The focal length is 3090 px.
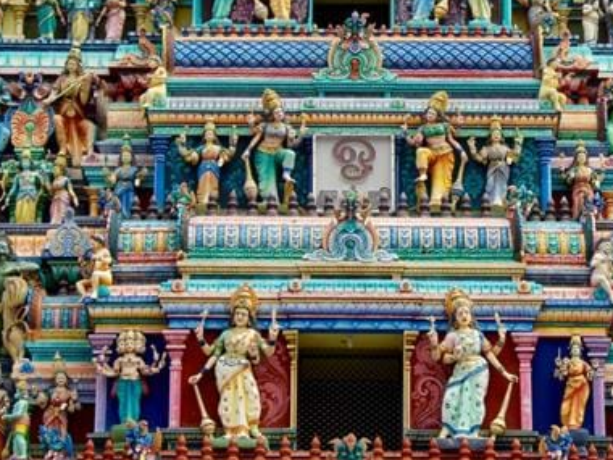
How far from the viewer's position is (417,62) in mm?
56326

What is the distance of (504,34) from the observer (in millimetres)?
57133

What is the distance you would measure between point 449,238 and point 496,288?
4.82ft

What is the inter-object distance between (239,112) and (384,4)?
7.29 meters

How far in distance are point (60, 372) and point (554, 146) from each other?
10.3 meters

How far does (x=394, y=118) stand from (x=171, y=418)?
8.12m

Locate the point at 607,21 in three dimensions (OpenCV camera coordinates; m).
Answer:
(5.98, -4.14, 61.18)

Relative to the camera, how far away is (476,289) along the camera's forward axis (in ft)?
165

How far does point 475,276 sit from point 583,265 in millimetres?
1916

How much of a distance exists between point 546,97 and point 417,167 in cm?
290

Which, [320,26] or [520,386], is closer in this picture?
[520,386]

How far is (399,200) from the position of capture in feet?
176

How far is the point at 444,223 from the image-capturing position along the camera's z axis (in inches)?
2033

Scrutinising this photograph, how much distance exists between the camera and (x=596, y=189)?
183 ft

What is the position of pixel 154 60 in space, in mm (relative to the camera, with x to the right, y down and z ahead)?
(-2847, -3163, 57614)

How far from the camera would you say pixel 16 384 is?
5093cm

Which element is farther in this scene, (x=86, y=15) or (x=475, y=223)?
(x=86, y=15)

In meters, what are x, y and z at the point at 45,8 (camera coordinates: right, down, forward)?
(-5.14, -4.36, 60.84)

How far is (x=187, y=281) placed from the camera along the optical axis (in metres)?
50.6

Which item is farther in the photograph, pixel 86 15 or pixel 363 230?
pixel 86 15

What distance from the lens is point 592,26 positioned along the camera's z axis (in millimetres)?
60659
